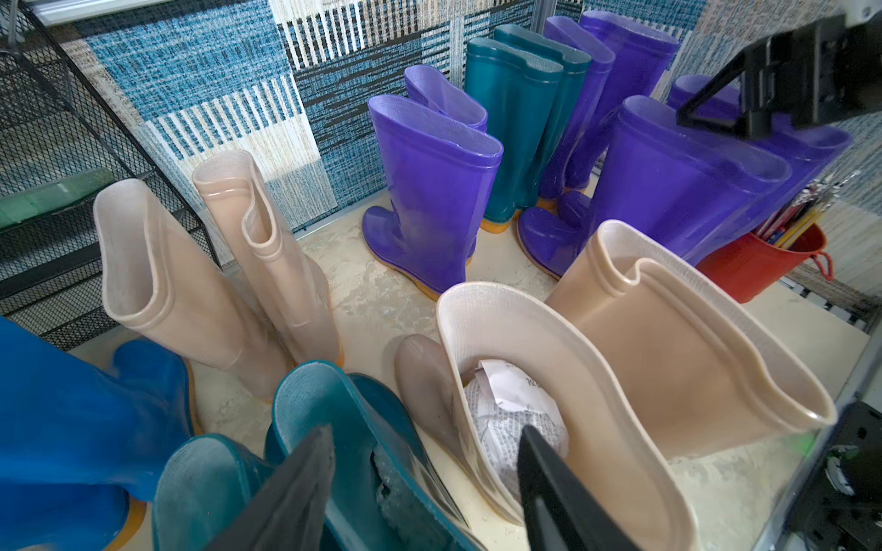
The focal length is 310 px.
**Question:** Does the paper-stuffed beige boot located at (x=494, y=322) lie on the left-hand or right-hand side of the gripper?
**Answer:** It's right for the paper-stuffed beige boot located at (x=494, y=322).

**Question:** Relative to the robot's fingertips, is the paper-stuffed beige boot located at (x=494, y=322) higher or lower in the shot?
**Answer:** The paper-stuffed beige boot located at (x=494, y=322) is higher in the shot.

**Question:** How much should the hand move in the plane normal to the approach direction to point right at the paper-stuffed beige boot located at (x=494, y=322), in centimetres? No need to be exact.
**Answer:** To line the gripper up with the paper-stuffed beige boot located at (x=494, y=322) in its own frame, it should move 5 centimetres right and 4 centimetres down.

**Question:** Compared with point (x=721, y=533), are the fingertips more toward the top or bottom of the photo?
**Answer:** The fingertips are nearer the top of the photo than point (x=721, y=533).

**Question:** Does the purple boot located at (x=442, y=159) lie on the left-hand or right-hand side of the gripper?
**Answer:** It's right for the purple boot located at (x=442, y=159).

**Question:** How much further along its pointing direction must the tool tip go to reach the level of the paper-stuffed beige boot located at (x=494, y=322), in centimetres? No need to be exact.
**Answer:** The paper-stuffed beige boot located at (x=494, y=322) is 12 centimetres ahead.

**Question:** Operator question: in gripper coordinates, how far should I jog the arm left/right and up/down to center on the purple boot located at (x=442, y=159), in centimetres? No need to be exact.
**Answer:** To center the purple boot located at (x=442, y=159) on the tool axis, the gripper moves 2 centimetres right and 4 centimetres up.

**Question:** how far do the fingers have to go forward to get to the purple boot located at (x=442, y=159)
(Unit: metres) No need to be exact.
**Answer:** Close to 0.27 metres.

